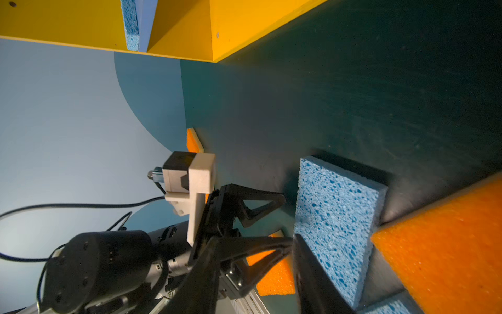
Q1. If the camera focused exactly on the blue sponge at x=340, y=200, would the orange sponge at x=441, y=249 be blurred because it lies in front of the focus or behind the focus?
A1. In front of the focus

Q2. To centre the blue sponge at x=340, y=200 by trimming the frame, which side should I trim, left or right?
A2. Left

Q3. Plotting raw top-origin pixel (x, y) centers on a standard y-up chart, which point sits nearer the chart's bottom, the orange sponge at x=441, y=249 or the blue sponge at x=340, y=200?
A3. The blue sponge

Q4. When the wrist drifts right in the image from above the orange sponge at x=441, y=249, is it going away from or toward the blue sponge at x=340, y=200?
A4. Away from

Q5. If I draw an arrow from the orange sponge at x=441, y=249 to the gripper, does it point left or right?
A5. Left

